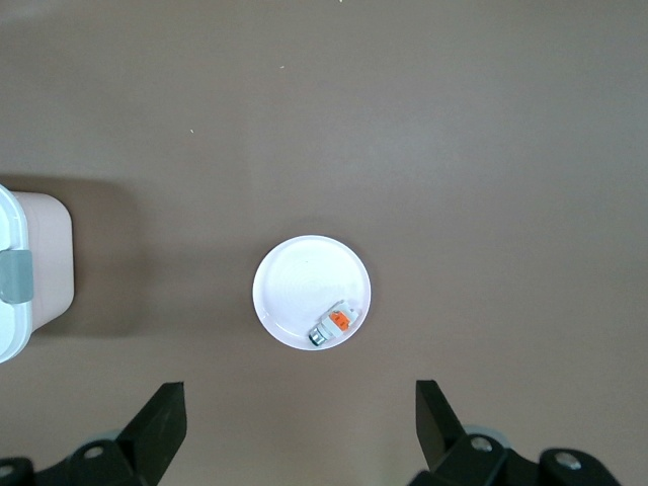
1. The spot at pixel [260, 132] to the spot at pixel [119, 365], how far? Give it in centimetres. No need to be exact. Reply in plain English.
The distance is about 45cm.
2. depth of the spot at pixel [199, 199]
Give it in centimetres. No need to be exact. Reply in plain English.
61cm, roughly.
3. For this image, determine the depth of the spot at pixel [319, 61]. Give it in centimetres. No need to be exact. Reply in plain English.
Close to 58cm.
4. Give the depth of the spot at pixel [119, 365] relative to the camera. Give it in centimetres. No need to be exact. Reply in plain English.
It's 65cm away.
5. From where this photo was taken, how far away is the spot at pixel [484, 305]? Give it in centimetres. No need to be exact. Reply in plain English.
63cm, roughly.
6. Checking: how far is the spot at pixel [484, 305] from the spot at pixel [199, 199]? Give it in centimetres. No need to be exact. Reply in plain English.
My estimate is 48cm.
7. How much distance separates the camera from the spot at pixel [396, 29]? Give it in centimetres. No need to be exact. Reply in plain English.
Roughly 58cm from the viewpoint.
